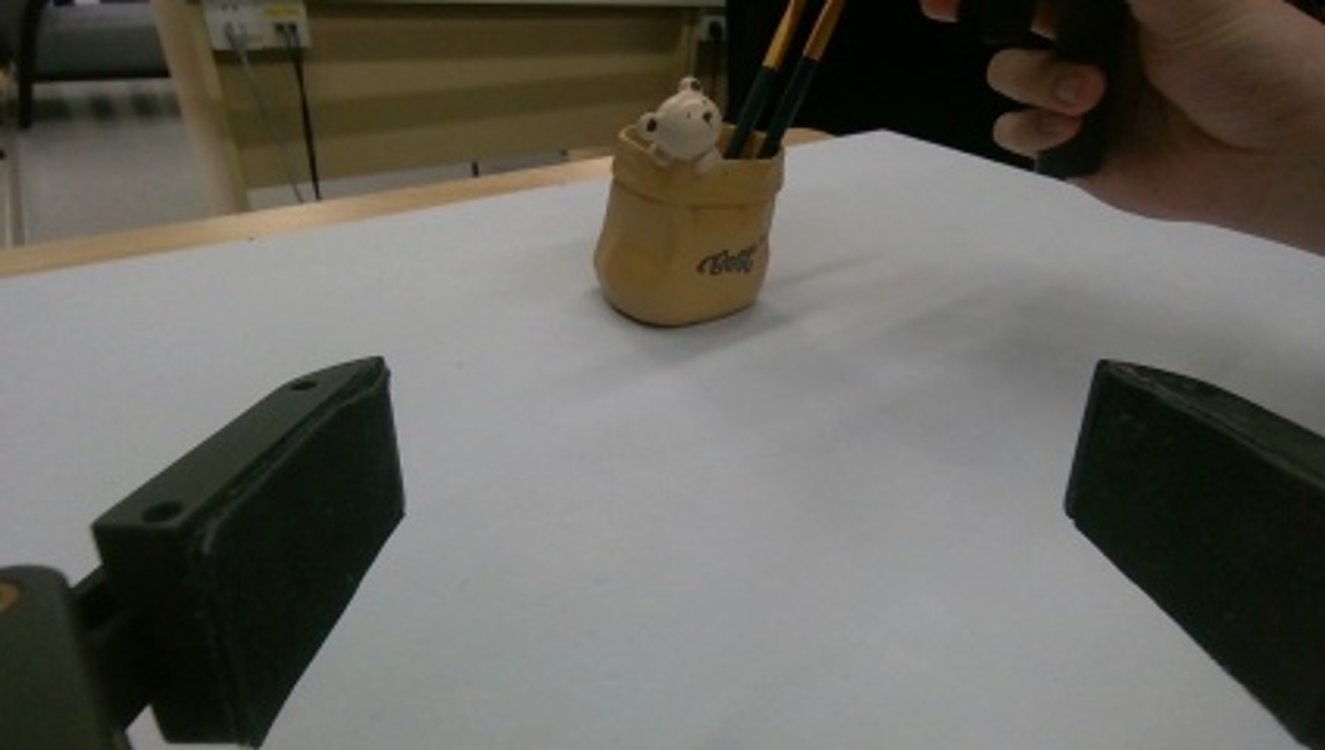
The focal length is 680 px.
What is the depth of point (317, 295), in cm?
31.9
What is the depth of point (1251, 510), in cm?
7.0
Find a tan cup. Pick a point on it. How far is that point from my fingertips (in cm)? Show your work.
Where the fingertips would meet: at (722, 387), depth ≈ 11.2 cm
Tan cup: at (682, 242), depth ≈ 29.2 cm
Forward = object depth − fingertip depth = 29.2 − 11.2 = 18.0 cm
Right of the fingertips ≈ -0.1 cm
Down from the fingertips ≈ -5.9 cm
Total distance = √(forward² + right² + down²) = √(18.0² + (-0.1)² + (-5.9)²) = 18.9 cm
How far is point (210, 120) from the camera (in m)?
1.334
